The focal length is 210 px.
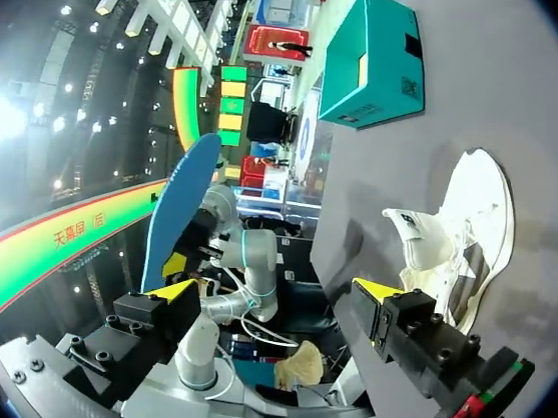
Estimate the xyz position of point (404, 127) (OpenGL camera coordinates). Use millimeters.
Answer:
(283, 183, -394)

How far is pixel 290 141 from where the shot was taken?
6.49m

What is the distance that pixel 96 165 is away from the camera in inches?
149.99

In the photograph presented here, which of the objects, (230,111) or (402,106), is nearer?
(402,106)

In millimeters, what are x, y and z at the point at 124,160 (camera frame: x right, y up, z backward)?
(-4396, 1382, -4795)

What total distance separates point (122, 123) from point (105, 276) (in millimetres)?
4436

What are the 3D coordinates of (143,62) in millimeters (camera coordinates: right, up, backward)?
(-3966, 4331, -4181)

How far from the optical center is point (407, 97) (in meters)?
0.31

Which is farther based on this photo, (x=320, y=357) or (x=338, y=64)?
(x=320, y=357)

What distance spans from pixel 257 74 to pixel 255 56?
28.04 inches

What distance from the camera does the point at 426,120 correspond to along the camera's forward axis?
0.32 metres

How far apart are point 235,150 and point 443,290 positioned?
7.65 m

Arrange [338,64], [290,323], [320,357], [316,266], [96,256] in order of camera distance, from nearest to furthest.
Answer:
[338,64] → [316,266] → [290,323] → [320,357] → [96,256]

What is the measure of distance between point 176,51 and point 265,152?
15.966ft

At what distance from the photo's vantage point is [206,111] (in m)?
6.75

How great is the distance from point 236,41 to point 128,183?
6.25 m

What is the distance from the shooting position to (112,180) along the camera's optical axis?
14.680ft

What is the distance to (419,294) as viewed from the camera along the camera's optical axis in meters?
0.07

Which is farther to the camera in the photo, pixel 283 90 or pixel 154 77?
pixel 283 90

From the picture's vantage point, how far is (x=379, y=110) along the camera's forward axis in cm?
41.0

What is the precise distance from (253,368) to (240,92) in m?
7.55

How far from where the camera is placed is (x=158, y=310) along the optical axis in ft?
0.21

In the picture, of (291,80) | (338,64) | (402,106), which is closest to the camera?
(402,106)
